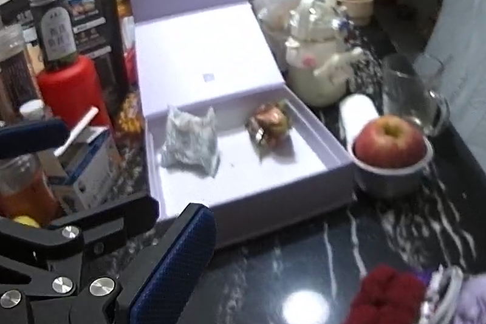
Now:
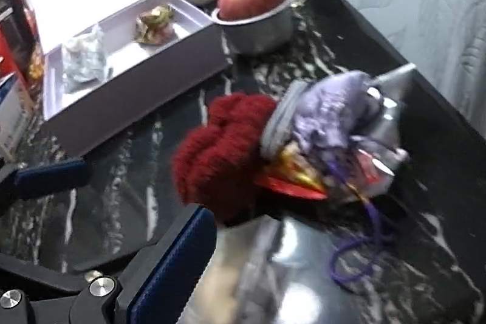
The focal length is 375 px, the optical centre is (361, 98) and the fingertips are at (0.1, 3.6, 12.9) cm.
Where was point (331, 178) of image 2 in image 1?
out of view
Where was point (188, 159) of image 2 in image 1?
out of view
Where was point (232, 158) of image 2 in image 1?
out of view
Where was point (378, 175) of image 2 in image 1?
out of view
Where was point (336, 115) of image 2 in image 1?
out of view
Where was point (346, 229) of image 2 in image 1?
out of view
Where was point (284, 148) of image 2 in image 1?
out of view
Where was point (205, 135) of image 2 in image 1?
[368, 320]
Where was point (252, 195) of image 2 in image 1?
out of view
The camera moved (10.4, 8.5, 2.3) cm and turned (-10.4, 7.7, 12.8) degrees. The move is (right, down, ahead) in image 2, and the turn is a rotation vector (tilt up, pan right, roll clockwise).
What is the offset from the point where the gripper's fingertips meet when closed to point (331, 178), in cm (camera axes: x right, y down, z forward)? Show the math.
Match in image 1: out of view, so can't triangulate
Depth by eye: about 23.8 cm
Right of the camera = (x - centre x) * depth / focal length = (331 - 361) * 23.8 / 375 = -1.9 cm
Down from the camera = (y - centre y) * depth / focal length = (178 - 98) * 23.8 / 375 = 5.1 cm
From the fingertips = (right, down, depth) - fingertips = (-1.9, 5.1, 23.8) - (0.1, 3.6, 12.9) = (-2.0, 1.5, 10.9) cm
Would the fingertips close on that exact spot? no
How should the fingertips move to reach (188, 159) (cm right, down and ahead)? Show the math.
Match in image 1: out of view, so can't triangulate
Depth by eye: about 21.7 cm
Right of the camera: about -11.0 cm
Down from the camera: about 3.9 cm
From the fingertips = (right, down, depth) - fingertips = (-11.0, 3.9, 21.7) - (0.1, 3.6, 12.9) = (-11.1, 0.3, 8.8) cm
Would the fingertips close on that exact spot? no
